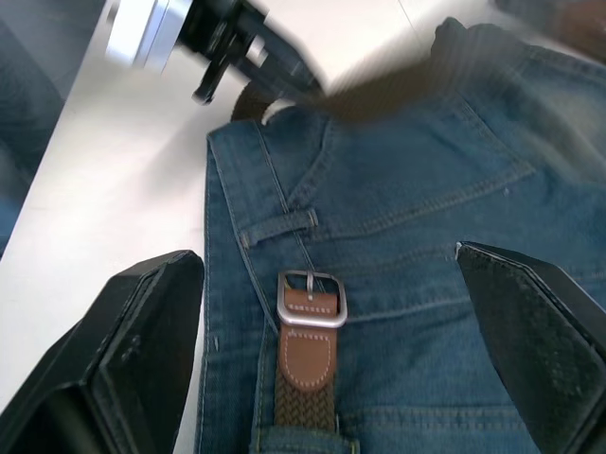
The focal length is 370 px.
The distance between the camera and the surface at x=394, y=231 comes out to 26.8 centimetres.
Along the camera's viewing axis, the surface at x=347, y=412 is 19.6 centimetres out.
Subtracting the depth of the surface at x=266, y=402 from that of the surface at x=527, y=229 gives 7.5 centimetres.
The surface at x=394, y=231 and the surface at x=347, y=412 sit about 12.7 centimetres from each other.
A string stretched from the surface at x=266, y=402 to the surface at x=527, y=229 would measure 21.7 centimetres.
